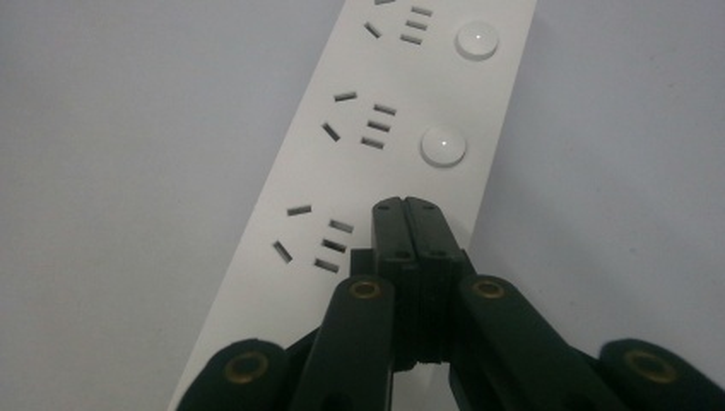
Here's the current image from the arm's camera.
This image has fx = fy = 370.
The point at (x=154, y=117) is how far from the camera in m? Digits only.
0.162
Taking 0.07 meters as the threshold, is the point at (x=259, y=273) beyond it from the camera? (Y/N)
Y.
Can you estimate how far the point at (x=712, y=160) is from the point at (x=495, y=190) in m? Digits only.
0.089
Is the distance from the camera to the point at (x=476, y=297) smaller than the distance from the camera to the point at (x=495, y=190)? (Y/N)
Y.
